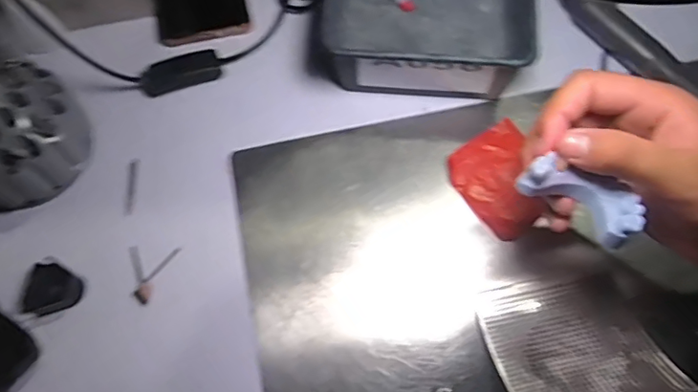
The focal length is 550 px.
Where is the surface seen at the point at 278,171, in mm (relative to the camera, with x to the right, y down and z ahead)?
(-54, -19, 426)

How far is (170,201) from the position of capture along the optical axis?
0.415 m

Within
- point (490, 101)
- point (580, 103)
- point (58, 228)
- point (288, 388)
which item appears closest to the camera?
point (580, 103)

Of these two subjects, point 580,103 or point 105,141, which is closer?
point 580,103

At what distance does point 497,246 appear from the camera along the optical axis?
39.7 centimetres

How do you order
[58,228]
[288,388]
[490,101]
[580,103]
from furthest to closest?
1. [490,101]
2. [58,228]
3. [288,388]
4. [580,103]

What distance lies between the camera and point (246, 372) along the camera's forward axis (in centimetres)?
36.6

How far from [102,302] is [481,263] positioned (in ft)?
0.876

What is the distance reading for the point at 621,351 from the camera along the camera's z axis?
343mm

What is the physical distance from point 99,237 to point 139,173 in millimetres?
56

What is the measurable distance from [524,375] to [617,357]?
0.193 feet

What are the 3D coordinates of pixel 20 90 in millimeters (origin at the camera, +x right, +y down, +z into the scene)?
(-225, -72, 377)

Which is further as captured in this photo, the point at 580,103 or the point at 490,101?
the point at 490,101

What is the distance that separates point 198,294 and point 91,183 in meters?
0.124

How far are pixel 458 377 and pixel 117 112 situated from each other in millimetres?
327

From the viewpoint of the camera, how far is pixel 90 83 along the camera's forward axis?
1.462 feet

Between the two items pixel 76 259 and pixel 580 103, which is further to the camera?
pixel 76 259

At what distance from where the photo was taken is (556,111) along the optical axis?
0.977 feet

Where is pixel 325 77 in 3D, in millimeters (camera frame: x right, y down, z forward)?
(-19, -95, 444)

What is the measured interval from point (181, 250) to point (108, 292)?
0.183ft

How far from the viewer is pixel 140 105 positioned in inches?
17.52

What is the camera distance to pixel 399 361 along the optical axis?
36.5 centimetres

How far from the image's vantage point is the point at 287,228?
1.332 feet
